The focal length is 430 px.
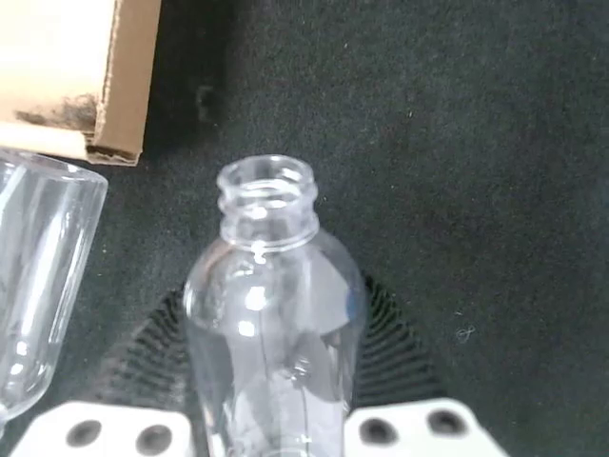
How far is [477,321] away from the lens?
187mm

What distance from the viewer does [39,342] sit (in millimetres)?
168

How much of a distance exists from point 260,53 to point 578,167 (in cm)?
14.1

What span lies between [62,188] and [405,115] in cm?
13.6

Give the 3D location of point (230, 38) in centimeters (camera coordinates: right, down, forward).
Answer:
(-2.6, -7.2, 16.8)

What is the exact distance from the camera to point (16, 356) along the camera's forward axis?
165 mm

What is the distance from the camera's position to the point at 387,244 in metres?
0.18

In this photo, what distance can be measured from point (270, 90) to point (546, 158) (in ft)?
0.39

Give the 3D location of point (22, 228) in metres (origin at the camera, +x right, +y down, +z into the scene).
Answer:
(-0.100, 0.002, 0.157)

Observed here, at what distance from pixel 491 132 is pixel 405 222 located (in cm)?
5.1

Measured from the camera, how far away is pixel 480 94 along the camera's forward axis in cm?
17.8

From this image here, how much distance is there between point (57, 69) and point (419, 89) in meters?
0.14

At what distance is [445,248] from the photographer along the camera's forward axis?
0.18 m

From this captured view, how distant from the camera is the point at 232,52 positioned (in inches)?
6.65

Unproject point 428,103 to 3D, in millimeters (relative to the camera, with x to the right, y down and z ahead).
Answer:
(53, -49, 177)

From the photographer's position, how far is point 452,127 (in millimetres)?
179

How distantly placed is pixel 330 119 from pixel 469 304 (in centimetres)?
9.9

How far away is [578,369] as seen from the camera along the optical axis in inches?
7.57
